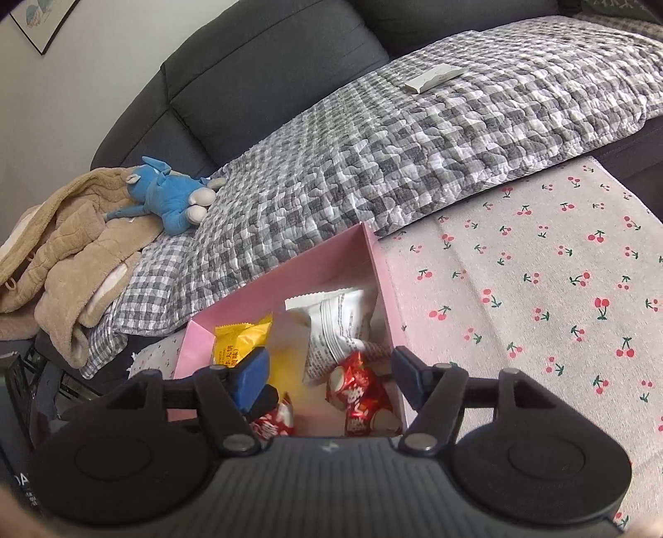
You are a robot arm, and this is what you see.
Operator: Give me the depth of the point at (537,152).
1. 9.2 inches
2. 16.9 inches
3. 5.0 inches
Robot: 1
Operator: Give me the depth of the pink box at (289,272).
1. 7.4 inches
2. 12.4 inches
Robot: 2
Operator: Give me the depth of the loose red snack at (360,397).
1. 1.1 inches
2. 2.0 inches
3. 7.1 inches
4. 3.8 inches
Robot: 3
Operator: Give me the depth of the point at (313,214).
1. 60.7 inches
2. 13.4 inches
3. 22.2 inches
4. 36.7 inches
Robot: 2
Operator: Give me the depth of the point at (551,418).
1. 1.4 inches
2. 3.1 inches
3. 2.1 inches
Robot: 3
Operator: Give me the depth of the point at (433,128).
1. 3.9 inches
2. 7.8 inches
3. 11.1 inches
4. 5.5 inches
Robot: 3
